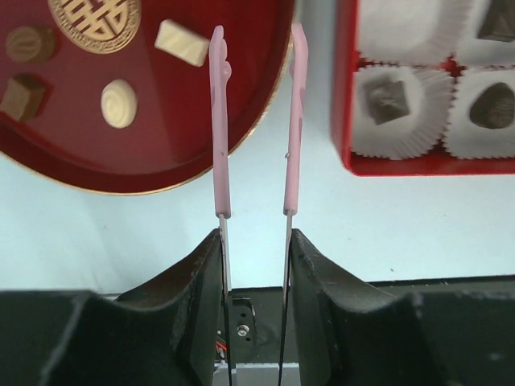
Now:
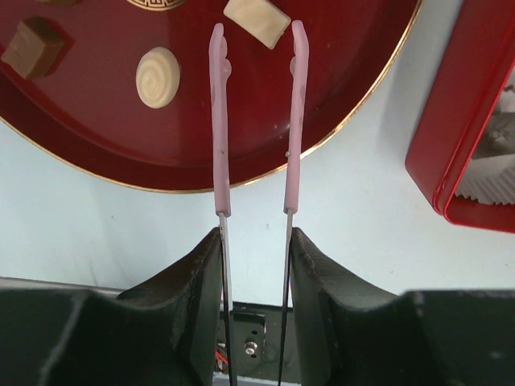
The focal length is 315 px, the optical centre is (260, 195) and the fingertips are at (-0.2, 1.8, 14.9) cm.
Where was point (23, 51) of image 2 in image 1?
[15, 100]
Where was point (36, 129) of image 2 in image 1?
[33, 160]
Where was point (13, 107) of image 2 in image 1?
[13, 145]
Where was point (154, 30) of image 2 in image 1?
[109, 68]
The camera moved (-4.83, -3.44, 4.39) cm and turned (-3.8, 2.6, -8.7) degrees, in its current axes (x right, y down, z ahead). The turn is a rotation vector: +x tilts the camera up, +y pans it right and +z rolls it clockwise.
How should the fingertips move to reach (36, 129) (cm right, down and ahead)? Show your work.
In image 1: (33, 160)
Lens distortion: small
With the camera's turn undone = (33, 160) rotated by (3.8, -2.6, 8.7) degrees = (17, 100)
Parallax in y = 100 − 129 = -29 px
Pixels from centre = 100 − 195 = -95 px
Depth = (focal length × move down − pixels from centre × move ahead) / parallax = (315 × (-3.44) − (-95) × 4.39) / (-29) = (-1083.6 − (-417.05)) / (-29) = -666.55 / (-29) = 23.0 cm
Right of the camera ≈ -16.6 cm
Down from the camera ≈ -4.8 cm
From the fingertips = (right, down, depth) − fingertips = (-16.6, -4.8, 23.0) − (-0.2, 1.8, 14.9) = (-16.4, -6.6, 8.1) cm
Between the fingers? no
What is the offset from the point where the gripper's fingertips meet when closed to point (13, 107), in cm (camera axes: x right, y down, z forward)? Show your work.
In image 1: (13, 145)
Lens distortion: small
With the camera's turn undone = (13, 145) rotated by (3.8, -2.6, 8.7) degrees = (-3, 81)
Parallax in y = 81 − 107 = -26 px
Pixels from centre = 81 − 195 = -114 px
Depth = (focal length × move down − pixels from centre × move ahead) / parallax = (315 × (-3.44) − (-114) × 4.39) / (-26) = (-1083.6 − (-500.46)) / (-26) = -583.14 / (-26) = 22.4 cm
Right of the camera ≈ -17.8 cm
Down from the camera ≈ -6.3 cm
From the fingertips = (right, down, depth) − fingertips = (-17.8, -6.3, 22.4) − (-0.2, 1.8, 14.9) = (-17.6, -8.1, 7.5) cm
Between the fingers? no
